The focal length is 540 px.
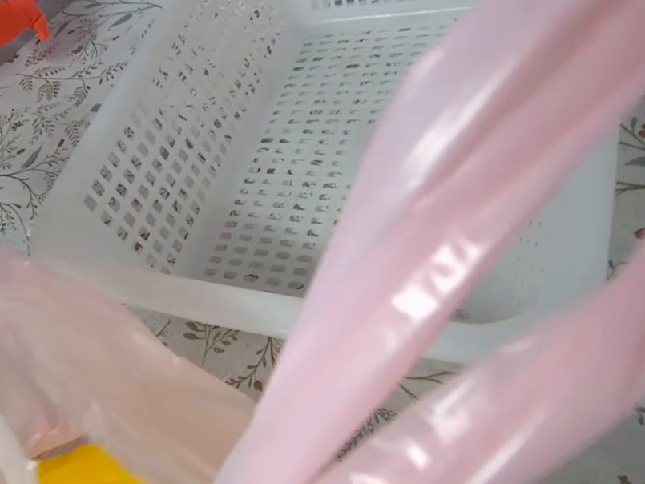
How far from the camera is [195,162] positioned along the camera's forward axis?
0.38 meters

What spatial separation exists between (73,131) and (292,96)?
9.11 inches

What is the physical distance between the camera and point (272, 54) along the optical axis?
0.45m

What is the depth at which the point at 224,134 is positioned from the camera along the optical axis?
40.3cm

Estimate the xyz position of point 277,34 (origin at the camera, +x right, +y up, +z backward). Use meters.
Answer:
(-0.042, 0.163, -0.462)

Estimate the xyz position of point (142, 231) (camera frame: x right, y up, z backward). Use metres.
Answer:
(-0.118, 0.006, -0.334)

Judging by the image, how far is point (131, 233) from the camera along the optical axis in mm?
324

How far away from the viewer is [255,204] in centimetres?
38.8

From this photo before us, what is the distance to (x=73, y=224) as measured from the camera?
28.6 cm

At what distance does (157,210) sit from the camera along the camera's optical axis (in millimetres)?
346

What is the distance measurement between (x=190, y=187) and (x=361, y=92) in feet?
0.49

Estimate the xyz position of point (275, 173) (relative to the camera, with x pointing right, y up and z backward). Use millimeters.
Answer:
(-38, 47, -401)

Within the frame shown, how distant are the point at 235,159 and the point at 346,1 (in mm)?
165

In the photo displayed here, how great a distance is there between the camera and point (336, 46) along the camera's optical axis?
46.3 centimetres

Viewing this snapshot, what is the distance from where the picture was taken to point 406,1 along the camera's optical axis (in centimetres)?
45.5
